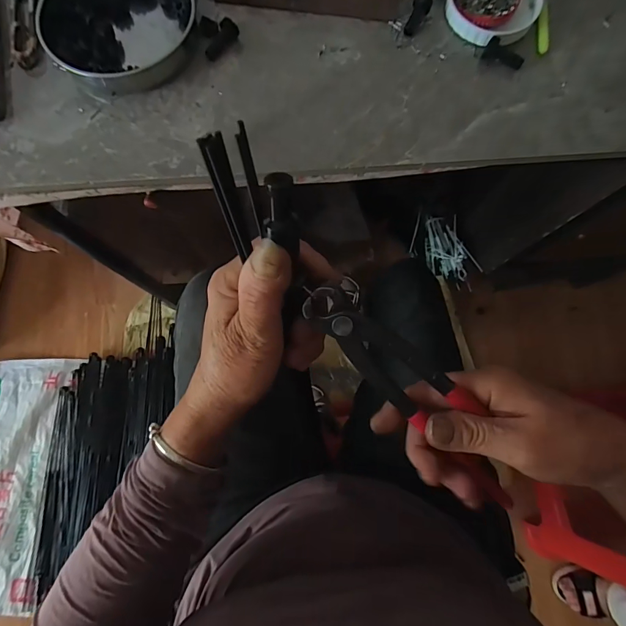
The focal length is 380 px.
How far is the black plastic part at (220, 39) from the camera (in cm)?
36.5
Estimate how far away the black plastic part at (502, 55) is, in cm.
36.4
